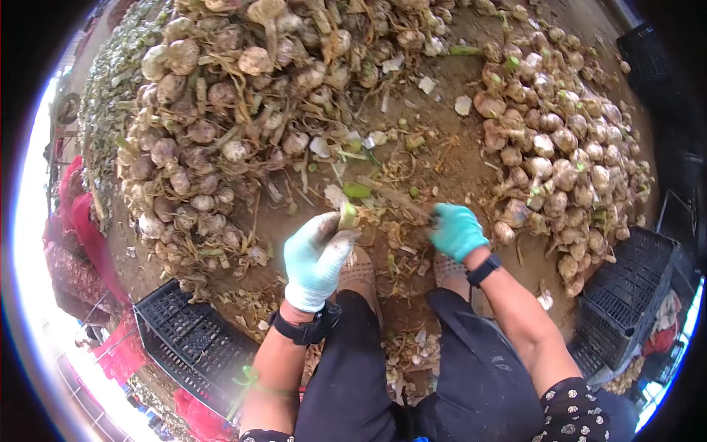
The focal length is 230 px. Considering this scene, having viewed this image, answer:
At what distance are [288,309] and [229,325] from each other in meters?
0.538

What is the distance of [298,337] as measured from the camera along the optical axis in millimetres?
240

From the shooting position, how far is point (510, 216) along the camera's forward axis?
1.317 feet

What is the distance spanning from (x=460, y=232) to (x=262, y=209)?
0.406 m

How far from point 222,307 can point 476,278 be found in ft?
2.235

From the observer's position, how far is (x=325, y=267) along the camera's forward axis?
0.227m

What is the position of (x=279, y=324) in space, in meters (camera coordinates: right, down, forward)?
(-0.106, 0.128, 0.242)

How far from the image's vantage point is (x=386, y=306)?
0.484 metres

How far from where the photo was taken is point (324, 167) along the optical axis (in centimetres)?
43.3

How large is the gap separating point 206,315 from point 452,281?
0.712 m

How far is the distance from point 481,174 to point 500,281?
24.3cm

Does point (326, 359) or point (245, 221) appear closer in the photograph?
point (326, 359)

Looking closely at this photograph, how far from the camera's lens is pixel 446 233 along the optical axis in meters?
0.319

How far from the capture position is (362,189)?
1.422 ft

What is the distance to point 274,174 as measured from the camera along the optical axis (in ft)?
1.447

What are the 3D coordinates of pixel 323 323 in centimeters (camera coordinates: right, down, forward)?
(-6.0, 14.2, 28.8)

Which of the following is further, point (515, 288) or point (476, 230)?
point (476, 230)

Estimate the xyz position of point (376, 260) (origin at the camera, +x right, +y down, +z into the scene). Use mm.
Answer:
(21, 84, 477)

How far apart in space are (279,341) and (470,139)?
0.478 metres

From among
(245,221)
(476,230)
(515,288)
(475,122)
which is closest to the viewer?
(515,288)

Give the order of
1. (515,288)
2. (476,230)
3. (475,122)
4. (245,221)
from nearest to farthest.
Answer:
(515,288), (476,230), (475,122), (245,221)

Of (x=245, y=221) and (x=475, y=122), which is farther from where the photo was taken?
(x=245, y=221)

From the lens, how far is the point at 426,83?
0.372 metres
